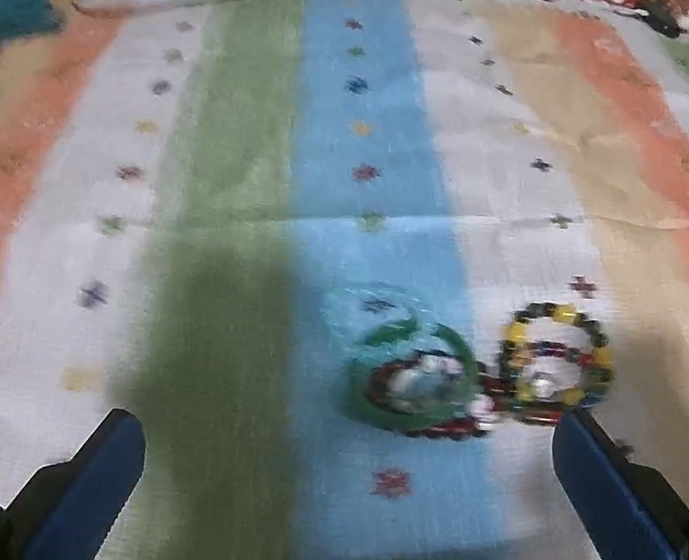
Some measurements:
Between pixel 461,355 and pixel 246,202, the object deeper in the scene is pixel 246,202.
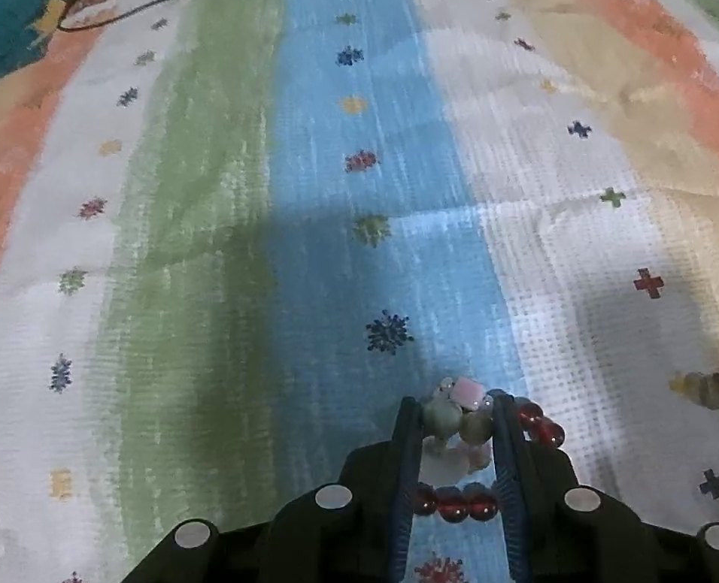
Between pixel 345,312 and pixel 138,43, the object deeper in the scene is pixel 138,43.
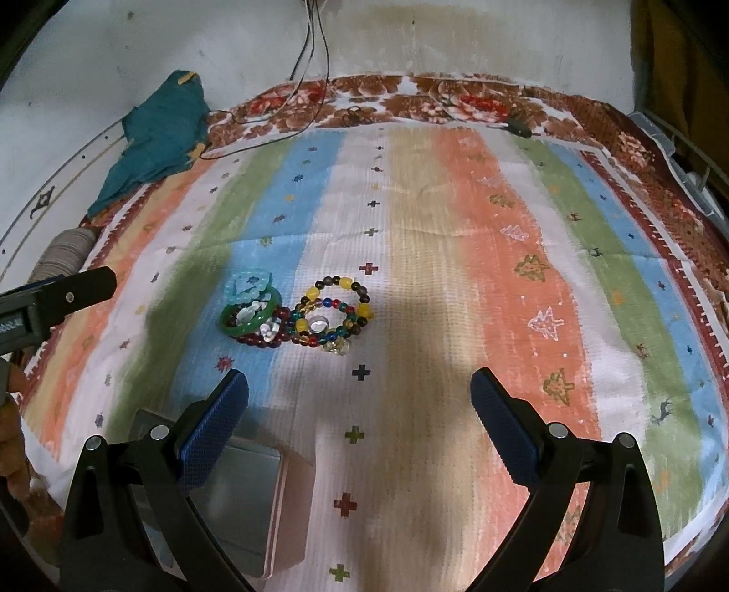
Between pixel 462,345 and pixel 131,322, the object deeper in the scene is pixel 131,322.
